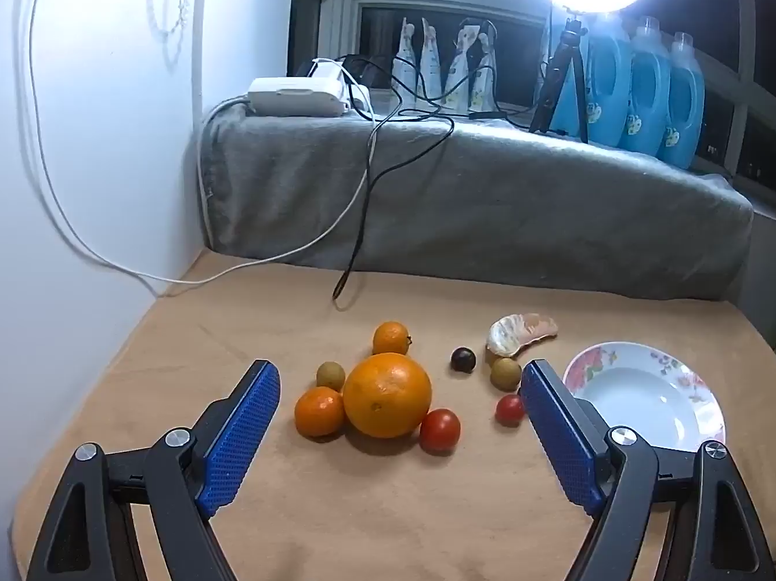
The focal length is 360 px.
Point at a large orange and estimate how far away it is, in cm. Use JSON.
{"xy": [386, 394], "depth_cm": 22.4}
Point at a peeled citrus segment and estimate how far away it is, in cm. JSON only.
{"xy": [512, 333], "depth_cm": 34.0}
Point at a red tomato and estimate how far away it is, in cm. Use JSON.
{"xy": [441, 428], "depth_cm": 23.9}
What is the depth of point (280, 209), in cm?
42.6
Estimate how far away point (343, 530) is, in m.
0.18
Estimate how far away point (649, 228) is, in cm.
39.6
